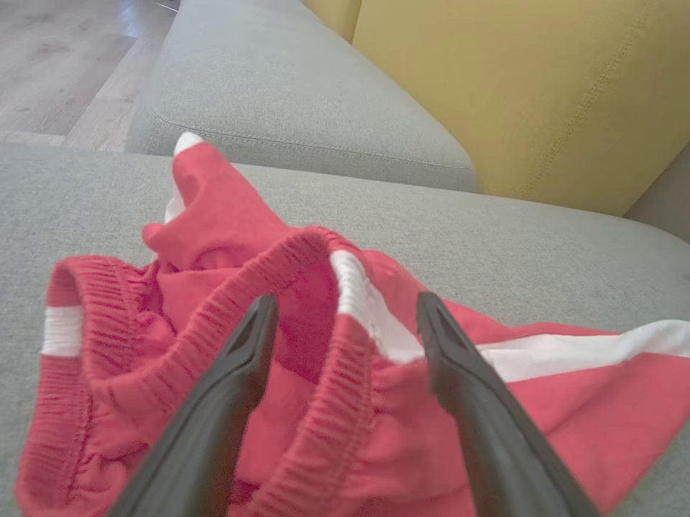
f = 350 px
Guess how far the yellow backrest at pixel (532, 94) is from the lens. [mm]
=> 587
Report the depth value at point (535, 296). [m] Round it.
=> 0.26
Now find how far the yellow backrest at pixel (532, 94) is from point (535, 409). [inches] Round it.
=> 23
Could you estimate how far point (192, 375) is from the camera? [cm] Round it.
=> 10
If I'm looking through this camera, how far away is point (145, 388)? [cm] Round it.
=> 9
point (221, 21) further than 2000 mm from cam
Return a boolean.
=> false
